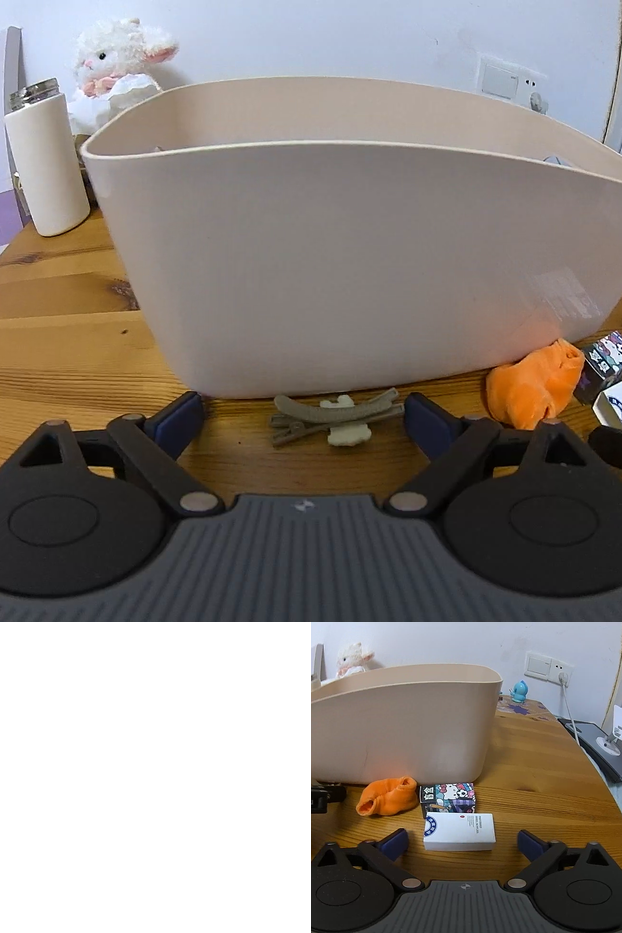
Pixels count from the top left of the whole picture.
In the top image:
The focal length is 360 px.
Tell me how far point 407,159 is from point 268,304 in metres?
0.059

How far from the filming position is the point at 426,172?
8.1cm

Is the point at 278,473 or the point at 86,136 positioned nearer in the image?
the point at 278,473

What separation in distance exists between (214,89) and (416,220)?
0.208 meters

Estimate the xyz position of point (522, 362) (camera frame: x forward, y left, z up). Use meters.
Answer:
(0.148, -0.101, -0.025)

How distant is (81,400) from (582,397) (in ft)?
0.900

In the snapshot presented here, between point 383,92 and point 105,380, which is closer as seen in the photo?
point 105,380

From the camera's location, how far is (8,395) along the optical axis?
14.9cm

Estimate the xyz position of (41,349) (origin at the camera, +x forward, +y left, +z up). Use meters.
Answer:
(0.176, 0.169, -0.025)

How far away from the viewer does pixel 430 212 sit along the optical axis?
0.299 ft

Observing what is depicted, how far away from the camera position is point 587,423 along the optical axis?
0.147 meters

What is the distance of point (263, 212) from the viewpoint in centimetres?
8.6

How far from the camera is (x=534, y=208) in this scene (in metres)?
0.094

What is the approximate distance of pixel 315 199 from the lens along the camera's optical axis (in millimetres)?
85

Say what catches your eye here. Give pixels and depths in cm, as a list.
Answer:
- hair clips [335,418]: 14.4 cm
- bin [352,268]: 10.3 cm

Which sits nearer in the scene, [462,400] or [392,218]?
[392,218]

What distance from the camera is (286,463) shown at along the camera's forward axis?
0.139 metres

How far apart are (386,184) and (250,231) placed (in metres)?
0.037
